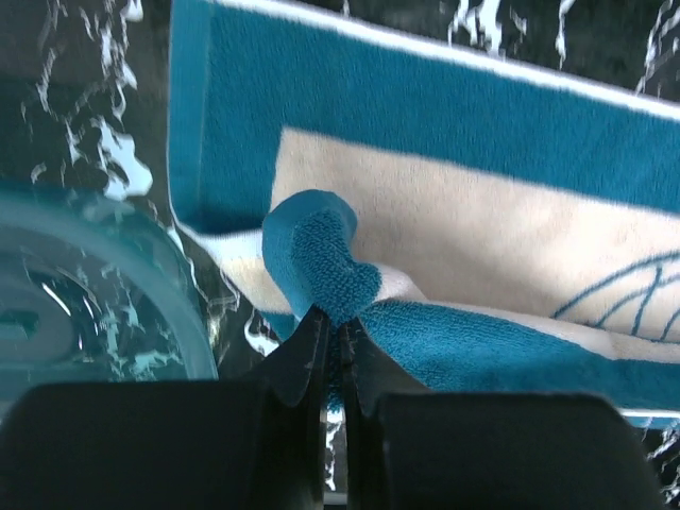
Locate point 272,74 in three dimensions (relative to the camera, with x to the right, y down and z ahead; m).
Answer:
(-0.032, -0.085, 0.190)

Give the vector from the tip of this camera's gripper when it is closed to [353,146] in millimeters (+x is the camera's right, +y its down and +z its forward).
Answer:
(8, -76, 60)

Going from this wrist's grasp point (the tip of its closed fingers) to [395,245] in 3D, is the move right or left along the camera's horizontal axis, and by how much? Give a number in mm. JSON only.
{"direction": "right", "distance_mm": 33}

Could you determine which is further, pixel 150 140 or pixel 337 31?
pixel 150 140

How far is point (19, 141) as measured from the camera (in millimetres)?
202

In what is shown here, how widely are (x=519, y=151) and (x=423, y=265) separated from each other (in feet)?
0.267

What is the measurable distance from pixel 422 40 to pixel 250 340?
0.204m

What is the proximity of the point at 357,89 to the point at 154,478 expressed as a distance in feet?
0.627

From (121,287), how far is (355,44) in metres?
0.193

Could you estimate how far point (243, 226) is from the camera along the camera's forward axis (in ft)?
0.757

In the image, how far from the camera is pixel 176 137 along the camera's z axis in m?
0.204

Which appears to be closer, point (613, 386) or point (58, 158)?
point (58, 158)

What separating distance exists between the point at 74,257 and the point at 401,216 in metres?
0.190

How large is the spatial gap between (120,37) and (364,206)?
0.138m

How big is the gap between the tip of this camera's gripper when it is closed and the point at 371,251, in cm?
9.8

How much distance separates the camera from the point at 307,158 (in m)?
0.212

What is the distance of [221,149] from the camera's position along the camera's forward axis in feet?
0.682

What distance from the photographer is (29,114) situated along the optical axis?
0.196m

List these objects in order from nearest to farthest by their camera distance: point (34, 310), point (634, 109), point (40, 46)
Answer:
point (40, 46) < point (634, 109) < point (34, 310)

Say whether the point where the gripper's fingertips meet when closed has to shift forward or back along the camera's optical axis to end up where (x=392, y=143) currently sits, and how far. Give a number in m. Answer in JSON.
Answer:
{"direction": "forward", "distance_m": 0.060}

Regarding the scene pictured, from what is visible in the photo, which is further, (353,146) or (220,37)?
(353,146)

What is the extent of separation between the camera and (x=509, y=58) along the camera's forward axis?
0.623 ft

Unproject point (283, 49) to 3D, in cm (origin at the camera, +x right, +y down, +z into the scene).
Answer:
(-2.6, -9.4, 18.5)

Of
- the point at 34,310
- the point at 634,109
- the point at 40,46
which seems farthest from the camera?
the point at 34,310

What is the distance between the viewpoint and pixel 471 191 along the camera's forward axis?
225 millimetres

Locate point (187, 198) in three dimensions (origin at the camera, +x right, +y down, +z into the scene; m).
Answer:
(-0.082, -0.032, 0.220)

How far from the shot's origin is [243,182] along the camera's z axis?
0.218 meters
